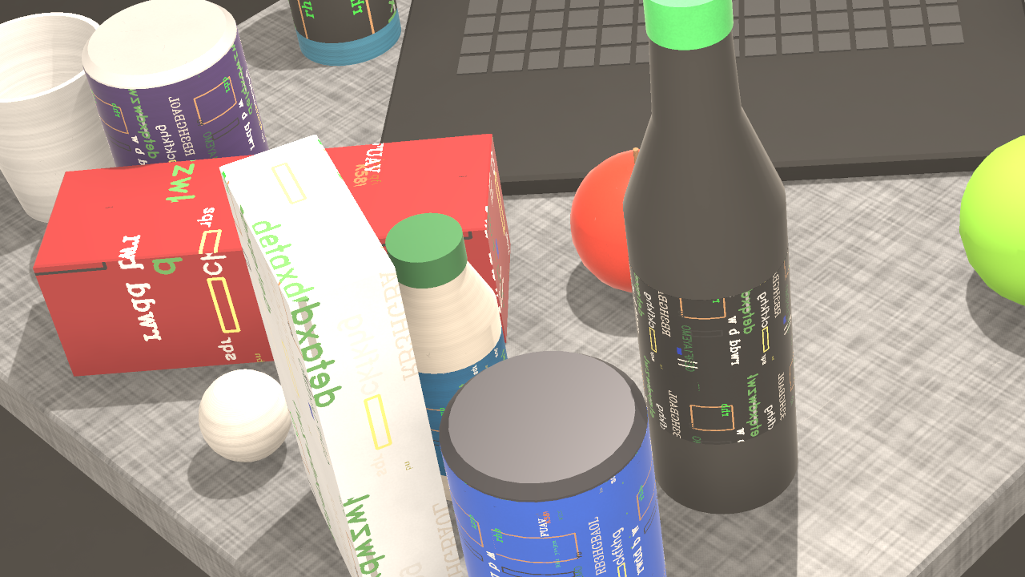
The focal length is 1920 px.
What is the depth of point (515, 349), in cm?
86.5
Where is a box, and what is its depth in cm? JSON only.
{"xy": [343, 361], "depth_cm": 66.2}
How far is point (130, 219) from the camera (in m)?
0.863
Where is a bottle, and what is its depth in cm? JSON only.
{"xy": [709, 274], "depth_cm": 69.1}
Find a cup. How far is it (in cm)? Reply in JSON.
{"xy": [50, 116], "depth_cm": 93.1}
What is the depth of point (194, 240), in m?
0.845
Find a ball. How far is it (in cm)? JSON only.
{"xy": [244, 416], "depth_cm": 80.5}
